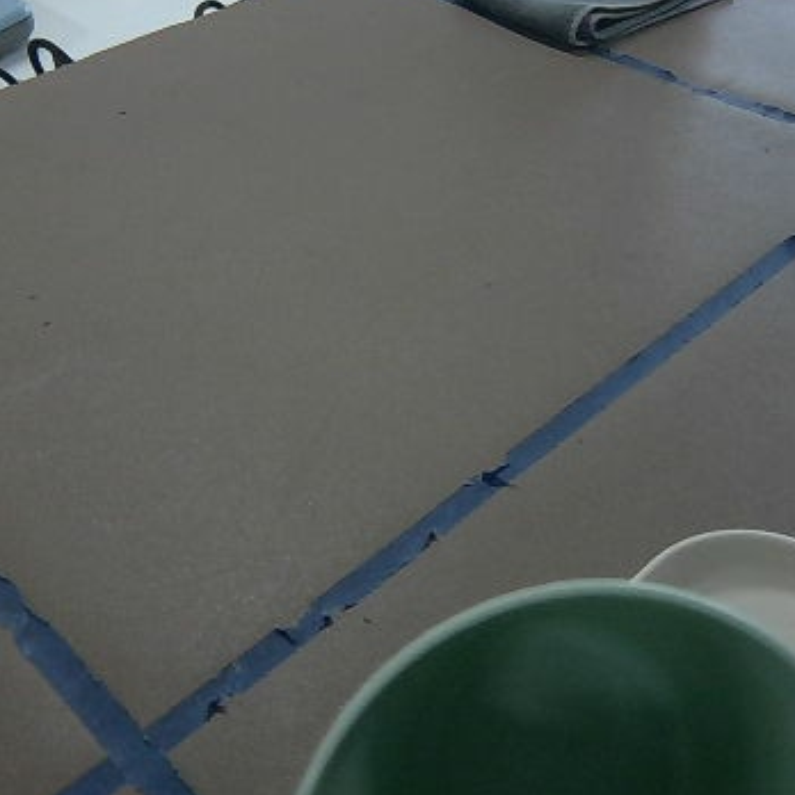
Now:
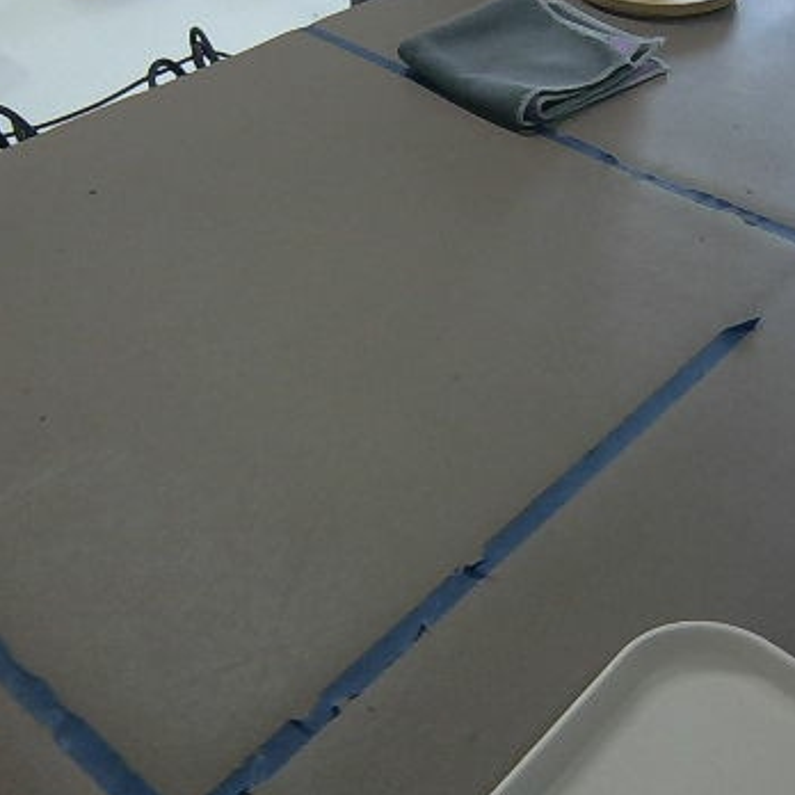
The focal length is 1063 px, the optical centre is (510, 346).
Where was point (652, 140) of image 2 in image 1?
[715, 58]
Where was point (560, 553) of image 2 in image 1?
[591, 463]
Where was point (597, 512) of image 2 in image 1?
[635, 421]
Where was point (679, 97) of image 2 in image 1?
[746, 17]
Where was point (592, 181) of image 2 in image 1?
[646, 97]
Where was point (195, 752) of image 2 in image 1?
[168, 659]
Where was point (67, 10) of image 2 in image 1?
out of view
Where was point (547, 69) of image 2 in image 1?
out of view
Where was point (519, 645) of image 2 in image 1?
[539, 556]
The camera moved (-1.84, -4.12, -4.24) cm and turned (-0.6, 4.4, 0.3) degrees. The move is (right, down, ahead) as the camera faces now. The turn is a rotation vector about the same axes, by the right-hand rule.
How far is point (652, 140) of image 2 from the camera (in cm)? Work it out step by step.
Match in image 1: (715, 58)
Lens distortion: small
With the camera's turn undone = (715, 58) rotated by (0.6, -4.4, -0.3) degrees = (630, 49)
Disparity in y = 49 − 140 = -91 px
Pixels from centre = 49 − 346 = -297 px
Depth = (focal length × move down − pixels from centre × move ahead) ÷ disparity = (1063 × (-4.12) − (-297) × (-4.24)) ÷ (-91) = (-4379.56 − 1259.28) ÷ (-91) = -5638.84 ÷ (-91) = 62.0 cm
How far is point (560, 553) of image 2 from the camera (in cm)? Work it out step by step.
Match in image 1: (591, 463)
Lens distortion: small
With the camera's turn undone = (591, 463) rotated by (0.6, -4.4, -0.3) degrees = (510, 451)
Disparity in y = 451 − 553 = -102 px
Pixels from centre = 451 − 346 = 105 px
Depth = (focal length × move down − pixels from centre × move ahead) ÷ disparity = (1063 × (-4.12) − 105 × (-4.24)) ÷ (-102) = (-4379.56 − (-445.2)) ÷ (-102) = -3934.36 ÷ (-102) = 38.6 cm
